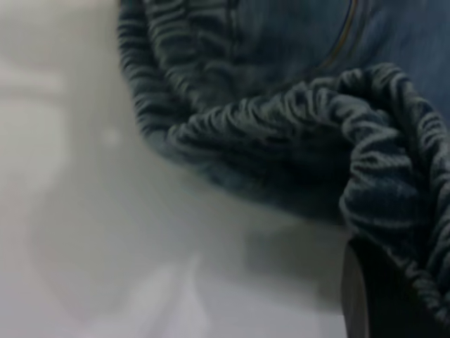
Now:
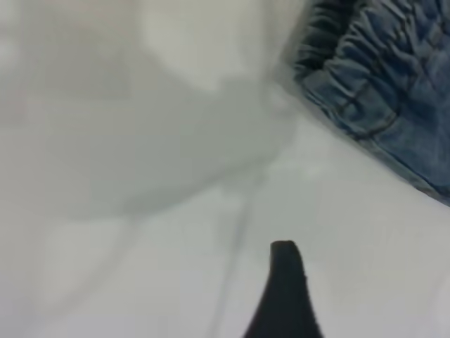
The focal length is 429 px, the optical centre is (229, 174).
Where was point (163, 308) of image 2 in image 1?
out of view
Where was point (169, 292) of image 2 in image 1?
out of view
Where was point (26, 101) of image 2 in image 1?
out of view
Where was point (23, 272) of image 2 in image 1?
out of view
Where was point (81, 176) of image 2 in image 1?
out of view
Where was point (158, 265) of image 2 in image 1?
out of view
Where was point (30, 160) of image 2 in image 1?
out of view
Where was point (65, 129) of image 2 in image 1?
out of view
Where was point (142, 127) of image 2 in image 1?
out of view
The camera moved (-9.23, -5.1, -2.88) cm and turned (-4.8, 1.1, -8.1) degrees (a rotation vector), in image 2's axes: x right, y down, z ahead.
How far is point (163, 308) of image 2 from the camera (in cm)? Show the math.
In image 1: out of view, so can't triangulate
Depth by eye ≈ 21.0 cm
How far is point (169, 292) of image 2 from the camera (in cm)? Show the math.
In image 1: out of view, so can't triangulate
Depth by eye ≈ 20.9 cm
